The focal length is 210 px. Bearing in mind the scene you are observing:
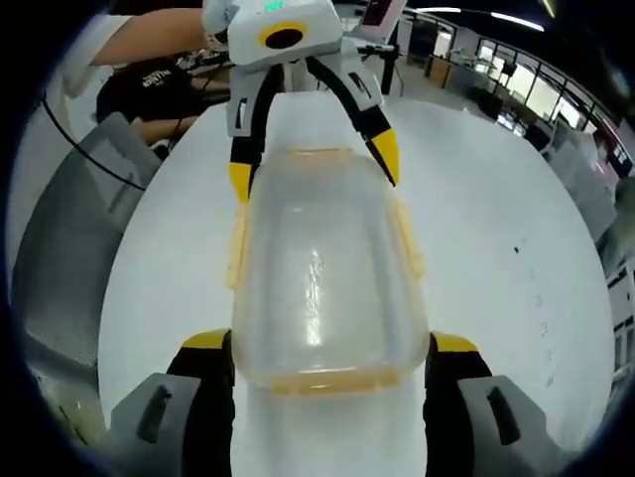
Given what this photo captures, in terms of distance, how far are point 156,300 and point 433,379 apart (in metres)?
0.25

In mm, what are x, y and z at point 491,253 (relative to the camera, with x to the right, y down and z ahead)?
(211, 15, 206)

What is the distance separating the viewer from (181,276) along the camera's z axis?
0.19 metres

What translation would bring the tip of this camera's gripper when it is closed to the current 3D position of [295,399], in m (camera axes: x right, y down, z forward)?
(-0.036, 0.072, 0.006)

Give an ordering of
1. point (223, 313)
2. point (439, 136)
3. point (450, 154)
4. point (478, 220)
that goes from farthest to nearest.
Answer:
point (439, 136) → point (450, 154) → point (478, 220) → point (223, 313)

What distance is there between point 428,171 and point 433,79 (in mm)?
5057

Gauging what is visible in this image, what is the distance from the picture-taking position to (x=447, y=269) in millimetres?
196

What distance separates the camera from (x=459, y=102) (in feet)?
9.09

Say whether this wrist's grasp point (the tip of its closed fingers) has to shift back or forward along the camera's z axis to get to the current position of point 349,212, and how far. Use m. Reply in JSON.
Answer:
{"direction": "forward", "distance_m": 0.072}

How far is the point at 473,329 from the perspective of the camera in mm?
160

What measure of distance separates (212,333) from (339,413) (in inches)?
4.72

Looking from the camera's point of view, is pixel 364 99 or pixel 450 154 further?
pixel 450 154

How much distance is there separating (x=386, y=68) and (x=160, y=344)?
2.914ft

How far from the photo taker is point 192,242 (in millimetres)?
209

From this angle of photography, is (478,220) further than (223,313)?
Yes

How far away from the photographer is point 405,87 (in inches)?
107.15

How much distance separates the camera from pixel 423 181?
267mm

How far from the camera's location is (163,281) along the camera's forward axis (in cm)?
18.1

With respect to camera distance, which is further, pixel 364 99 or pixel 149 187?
pixel 149 187

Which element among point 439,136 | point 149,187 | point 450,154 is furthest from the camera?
point 439,136

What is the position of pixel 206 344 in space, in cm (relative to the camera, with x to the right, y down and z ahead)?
(-5.8, 5.0, 8.2)

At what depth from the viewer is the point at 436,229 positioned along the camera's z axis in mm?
223

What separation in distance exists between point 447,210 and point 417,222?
5.8 centimetres

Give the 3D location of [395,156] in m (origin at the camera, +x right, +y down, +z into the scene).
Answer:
(0.057, -0.070, 0.154)

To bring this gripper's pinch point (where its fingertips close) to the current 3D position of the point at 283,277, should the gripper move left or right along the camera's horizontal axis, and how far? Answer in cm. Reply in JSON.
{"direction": "left", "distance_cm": 4.7}

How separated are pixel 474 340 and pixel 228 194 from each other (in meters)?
0.33

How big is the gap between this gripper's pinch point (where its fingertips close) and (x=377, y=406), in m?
0.09
